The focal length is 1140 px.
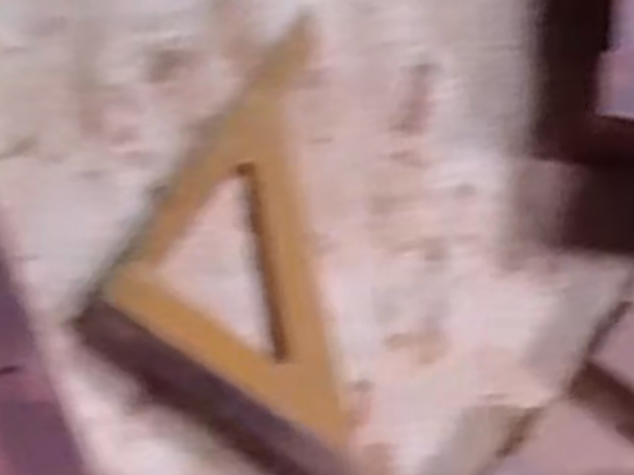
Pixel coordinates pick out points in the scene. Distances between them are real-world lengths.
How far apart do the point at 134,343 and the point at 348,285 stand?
9.6cm

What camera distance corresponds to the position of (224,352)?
19.06 inches

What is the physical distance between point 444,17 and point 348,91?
0.195 feet

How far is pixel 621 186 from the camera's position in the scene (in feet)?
1.66

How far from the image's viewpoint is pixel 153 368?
490 mm

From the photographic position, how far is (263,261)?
0.50 meters

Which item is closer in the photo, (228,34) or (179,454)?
(179,454)

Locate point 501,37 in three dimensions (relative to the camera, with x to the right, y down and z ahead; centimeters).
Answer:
(8.7, -9.4, 53.4)

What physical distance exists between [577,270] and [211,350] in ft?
0.54

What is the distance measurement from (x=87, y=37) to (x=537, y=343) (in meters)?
0.25

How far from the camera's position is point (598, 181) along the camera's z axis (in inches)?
20.03

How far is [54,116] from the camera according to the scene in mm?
518

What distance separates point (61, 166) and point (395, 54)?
0.16m

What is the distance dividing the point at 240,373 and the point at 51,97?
155 mm

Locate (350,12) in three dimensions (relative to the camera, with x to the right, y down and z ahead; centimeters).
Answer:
(1.6, -10.6, 53.6)

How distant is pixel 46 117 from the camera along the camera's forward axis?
0.52 meters

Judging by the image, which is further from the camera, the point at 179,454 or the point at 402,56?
the point at 402,56

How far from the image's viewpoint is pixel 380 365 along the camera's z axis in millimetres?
492

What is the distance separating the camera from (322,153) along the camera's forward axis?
51.7 cm

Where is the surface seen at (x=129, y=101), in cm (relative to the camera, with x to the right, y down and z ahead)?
(-8.6, -6.3, 52.4)
